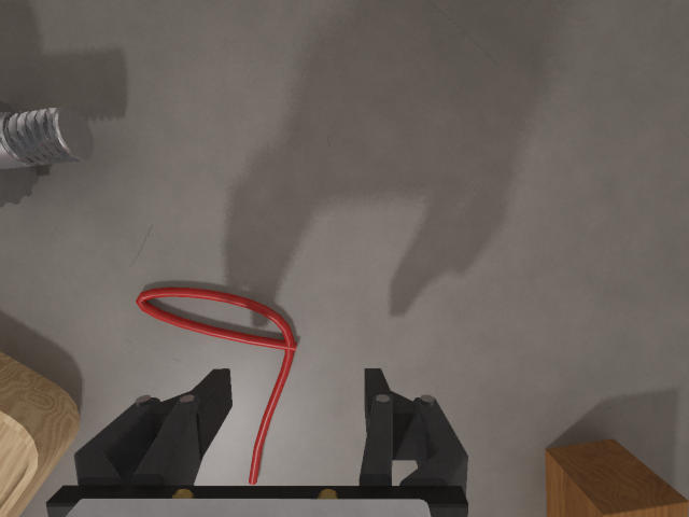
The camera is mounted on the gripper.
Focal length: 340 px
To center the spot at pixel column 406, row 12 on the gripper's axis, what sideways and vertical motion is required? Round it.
right: 5 cm, up: 16 cm
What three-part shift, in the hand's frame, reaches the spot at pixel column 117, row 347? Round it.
left: 9 cm, up: 1 cm, forward: 3 cm
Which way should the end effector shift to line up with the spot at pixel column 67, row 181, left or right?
left
